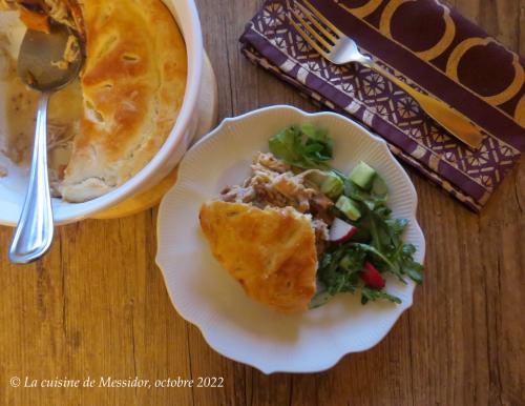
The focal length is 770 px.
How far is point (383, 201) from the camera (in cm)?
66.6
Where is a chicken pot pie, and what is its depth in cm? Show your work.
Position in the image: (271, 232)
Edges: (256, 157), (284, 310)
Span in pixels = √((284 − 256)² + (310 − 157)²) = 156 px
True span ≈ 13.1 cm
Distance = focal length × true span / span in pixels = 770 × 13.1 / 156 = 64.7 cm
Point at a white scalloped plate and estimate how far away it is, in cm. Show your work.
Position in the image: (226, 296)
Edges: (243, 117), (299, 371)
Span in pixels = √((299 − 243)² + (371 − 117)²) = 260 px
True span ≈ 22.6 cm
Distance = focal length × true span / span in pixels = 770 × 22.6 / 260 = 66.9 cm
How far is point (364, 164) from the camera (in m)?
0.669
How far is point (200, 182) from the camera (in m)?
0.679
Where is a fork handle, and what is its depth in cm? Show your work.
Position in the image: (437, 109)
Edges: (364, 59), (481, 141)
Span in pixels = √((481 − 364)² + (141 − 59)²) = 143 px
True span ≈ 12.5 cm
Distance = focal length × true span / span in pixels = 770 × 12.5 / 143 = 67.3 cm
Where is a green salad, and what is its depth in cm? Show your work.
Position in the image: (353, 221)
Edges: (302, 126), (391, 301)
Span in pixels = √((391 − 302)² + (301 − 126)²) = 196 px
True span ≈ 17.0 cm
Distance = focal length × true span / span in pixels = 770 × 17.0 / 196 = 66.8 cm
